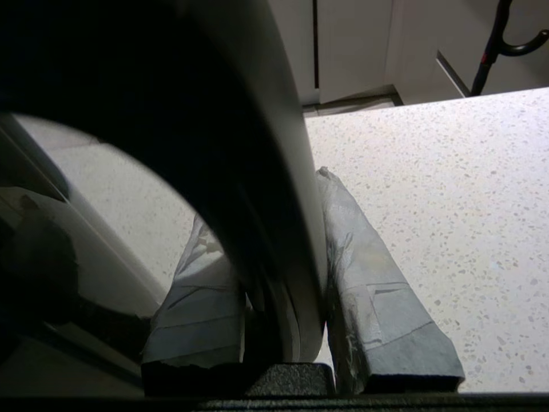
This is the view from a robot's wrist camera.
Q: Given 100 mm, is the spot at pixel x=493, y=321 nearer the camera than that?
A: No.
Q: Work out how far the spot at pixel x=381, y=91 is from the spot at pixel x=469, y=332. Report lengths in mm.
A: ~1552 mm.
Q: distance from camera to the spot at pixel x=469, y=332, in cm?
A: ~24.3 cm.
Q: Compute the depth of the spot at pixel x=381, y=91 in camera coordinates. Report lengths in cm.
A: ~163.9 cm.
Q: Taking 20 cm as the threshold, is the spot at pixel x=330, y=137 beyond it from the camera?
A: Yes.
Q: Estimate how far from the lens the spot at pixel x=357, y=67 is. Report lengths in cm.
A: ~153.1 cm.
